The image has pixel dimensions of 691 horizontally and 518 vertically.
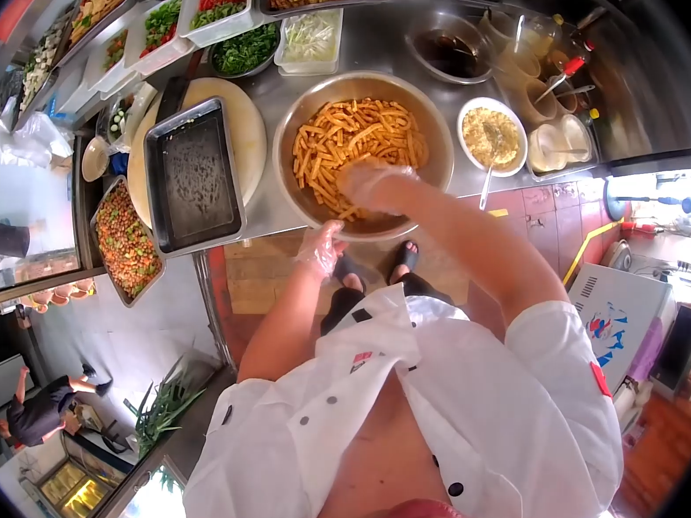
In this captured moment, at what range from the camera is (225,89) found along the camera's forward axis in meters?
0.568

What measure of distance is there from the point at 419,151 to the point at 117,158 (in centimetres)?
94.4

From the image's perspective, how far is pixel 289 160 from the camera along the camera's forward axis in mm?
599

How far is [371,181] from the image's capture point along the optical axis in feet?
1.313

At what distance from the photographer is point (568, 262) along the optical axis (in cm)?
159.2

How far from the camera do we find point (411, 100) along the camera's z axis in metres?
0.578

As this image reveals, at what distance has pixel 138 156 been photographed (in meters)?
0.605

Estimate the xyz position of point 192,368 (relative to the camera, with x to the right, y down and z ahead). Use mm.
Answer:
(-993, 732, 1465)

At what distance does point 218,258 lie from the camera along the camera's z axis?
156.2 cm

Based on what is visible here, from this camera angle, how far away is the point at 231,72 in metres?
0.568

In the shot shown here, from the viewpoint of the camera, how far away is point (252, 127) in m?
0.593

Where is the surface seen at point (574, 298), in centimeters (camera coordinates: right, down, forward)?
(170.0, 31.4, 145.1)

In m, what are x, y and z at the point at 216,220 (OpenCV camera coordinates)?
(-0.328, -0.095, 0.626)

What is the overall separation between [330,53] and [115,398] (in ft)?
10.861

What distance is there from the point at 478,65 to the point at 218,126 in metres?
0.775

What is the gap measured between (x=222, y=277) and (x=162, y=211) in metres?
1.033

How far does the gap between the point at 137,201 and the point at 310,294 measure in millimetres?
614

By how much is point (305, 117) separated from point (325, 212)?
25.0 cm
